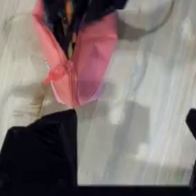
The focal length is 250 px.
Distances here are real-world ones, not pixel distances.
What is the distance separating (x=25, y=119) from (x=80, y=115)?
0.095 m

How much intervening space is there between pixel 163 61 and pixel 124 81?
0.081 metres

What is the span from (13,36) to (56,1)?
0.146m

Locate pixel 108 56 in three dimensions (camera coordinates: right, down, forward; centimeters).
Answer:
(1.7, -6.8, 41.5)

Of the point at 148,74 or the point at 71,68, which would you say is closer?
the point at 71,68

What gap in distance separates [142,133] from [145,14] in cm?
21.2

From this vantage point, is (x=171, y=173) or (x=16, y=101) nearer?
(x=16, y=101)

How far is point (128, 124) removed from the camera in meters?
0.445

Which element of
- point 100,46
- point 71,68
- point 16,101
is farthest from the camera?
point 16,101

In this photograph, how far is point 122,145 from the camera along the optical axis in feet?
1.450

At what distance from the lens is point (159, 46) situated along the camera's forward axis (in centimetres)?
45.6

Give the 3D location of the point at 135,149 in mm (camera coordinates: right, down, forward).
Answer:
(66, 91, 445)

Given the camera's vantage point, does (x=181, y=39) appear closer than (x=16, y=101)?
No

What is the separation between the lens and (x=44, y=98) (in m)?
0.428

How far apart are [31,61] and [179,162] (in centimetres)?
31.7

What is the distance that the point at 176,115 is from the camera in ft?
1.495

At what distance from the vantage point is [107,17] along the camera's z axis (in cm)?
39.3

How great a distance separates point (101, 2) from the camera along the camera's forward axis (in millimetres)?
335

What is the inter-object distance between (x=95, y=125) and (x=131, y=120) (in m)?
0.065

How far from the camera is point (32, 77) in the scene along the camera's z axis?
0.426 metres

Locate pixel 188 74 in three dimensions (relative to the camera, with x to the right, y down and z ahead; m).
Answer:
(0.162, -0.042, 0.461)

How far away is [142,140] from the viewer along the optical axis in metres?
0.447

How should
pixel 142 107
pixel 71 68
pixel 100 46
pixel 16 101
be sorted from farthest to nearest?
pixel 142 107 > pixel 16 101 > pixel 100 46 > pixel 71 68
